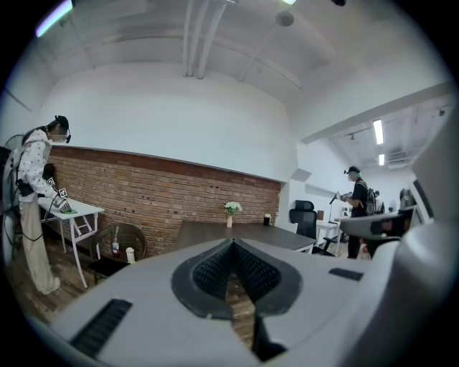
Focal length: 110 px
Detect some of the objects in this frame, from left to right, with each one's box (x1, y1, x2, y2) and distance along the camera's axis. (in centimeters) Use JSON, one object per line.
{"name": "black office chair", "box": [290, 209, 317, 239], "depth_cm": 141.8}
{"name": "white folding table", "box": [316, 220, 341, 255], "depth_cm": 165.4}

